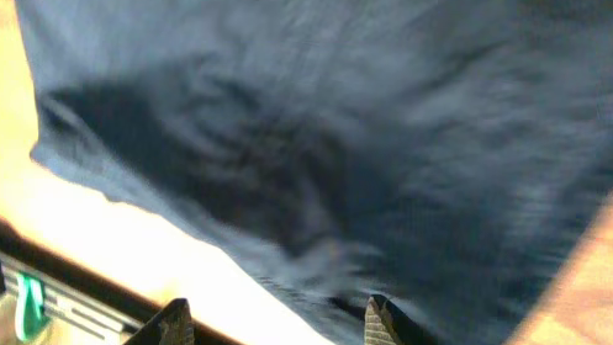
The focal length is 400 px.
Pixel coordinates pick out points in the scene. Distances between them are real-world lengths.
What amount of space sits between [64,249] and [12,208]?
0.05 metres

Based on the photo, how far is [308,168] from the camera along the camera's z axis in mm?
225

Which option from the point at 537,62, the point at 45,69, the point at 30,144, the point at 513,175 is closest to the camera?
the point at 537,62

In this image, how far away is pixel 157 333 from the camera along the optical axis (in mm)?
70

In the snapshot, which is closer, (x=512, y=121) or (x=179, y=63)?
(x=512, y=121)

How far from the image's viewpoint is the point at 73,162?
0.27m

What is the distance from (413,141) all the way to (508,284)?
0.10m

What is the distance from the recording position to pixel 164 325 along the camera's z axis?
7.4 centimetres

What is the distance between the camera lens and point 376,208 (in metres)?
0.23

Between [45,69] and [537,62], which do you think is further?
[45,69]

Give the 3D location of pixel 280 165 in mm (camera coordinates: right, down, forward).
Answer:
(-15, -4, 228)

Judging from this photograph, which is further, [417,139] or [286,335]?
[286,335]

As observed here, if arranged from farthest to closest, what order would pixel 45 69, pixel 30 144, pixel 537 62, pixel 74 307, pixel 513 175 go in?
pixel 74 307 → pixel 30 144 → pixel 45 69 → pixel 513 175 → pixel 537 62

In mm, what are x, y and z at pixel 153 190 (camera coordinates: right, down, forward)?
(-101, 12, 257)

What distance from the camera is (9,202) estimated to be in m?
0.32

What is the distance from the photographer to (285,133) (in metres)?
0.22

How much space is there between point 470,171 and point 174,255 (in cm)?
21.0

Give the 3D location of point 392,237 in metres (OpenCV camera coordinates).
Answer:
(0.049, 0.037, 0.233)

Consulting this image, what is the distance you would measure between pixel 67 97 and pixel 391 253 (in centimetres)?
22.2

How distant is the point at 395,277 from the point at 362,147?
0.09 m

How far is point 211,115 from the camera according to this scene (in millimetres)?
223

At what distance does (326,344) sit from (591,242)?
182 millimetres

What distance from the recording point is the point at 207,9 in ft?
0.64
